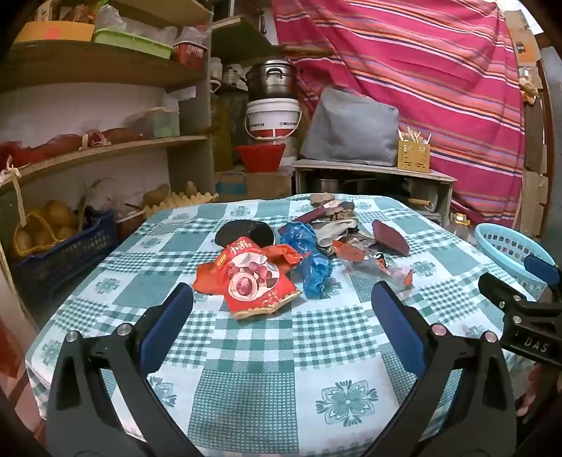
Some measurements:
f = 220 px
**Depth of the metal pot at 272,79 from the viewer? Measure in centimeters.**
The depth is 94.5 cm.

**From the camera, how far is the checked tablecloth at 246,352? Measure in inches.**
6.8 in, roughly.

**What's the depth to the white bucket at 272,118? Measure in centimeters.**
The camera is 102.7 cm from the white bucket at 272,118.

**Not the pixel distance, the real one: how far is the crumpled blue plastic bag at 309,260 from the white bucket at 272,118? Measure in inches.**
approx 38.6 in

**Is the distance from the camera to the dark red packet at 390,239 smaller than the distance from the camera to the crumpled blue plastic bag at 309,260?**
no

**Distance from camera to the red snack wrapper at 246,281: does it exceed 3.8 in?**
yes

